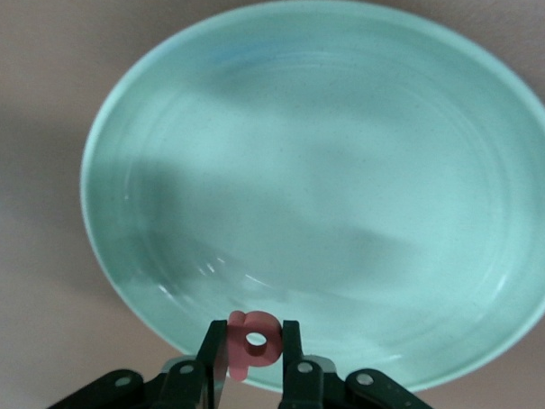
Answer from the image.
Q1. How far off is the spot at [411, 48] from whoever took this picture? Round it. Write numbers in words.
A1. eleven centimetres

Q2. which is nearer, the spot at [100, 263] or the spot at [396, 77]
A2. the spot at [396, 77]

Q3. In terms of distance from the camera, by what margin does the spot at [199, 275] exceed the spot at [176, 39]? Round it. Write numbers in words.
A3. eight centimetres

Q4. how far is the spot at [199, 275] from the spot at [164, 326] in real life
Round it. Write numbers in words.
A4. three centimetres

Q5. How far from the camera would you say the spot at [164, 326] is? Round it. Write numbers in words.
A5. nineteen centimetres

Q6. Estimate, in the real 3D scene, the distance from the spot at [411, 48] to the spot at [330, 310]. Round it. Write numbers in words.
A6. thirteen centimetres

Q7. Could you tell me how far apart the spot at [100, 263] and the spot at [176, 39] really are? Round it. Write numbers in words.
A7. eleven centimetres

